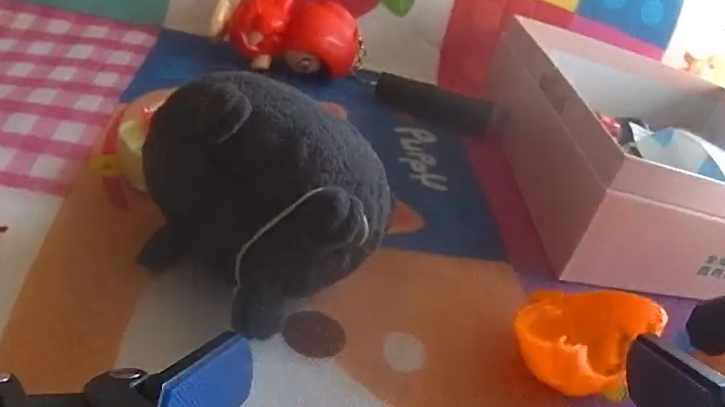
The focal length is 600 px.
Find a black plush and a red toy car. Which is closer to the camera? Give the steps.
Black plush: pixel (237, 147), depth ≈ 17.5 cm
Red toy car: pixel (317, 36), depth ≈ 34.8 cm
Depths: 17.5 < 34.8
Answer: black plush
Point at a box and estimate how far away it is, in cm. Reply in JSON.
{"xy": [618, 219], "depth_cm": 25.5}
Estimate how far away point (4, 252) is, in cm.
17.8
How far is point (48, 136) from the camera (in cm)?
24.0
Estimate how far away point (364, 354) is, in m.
0.20
